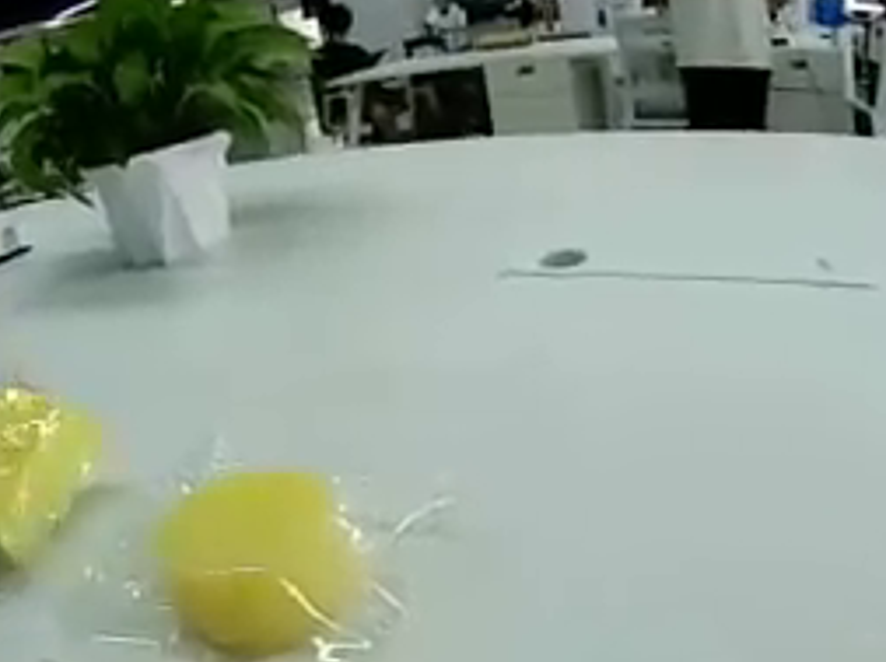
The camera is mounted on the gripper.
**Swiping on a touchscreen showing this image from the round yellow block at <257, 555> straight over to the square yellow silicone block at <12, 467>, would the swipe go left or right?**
left

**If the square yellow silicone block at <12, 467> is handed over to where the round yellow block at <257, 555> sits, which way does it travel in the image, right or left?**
right

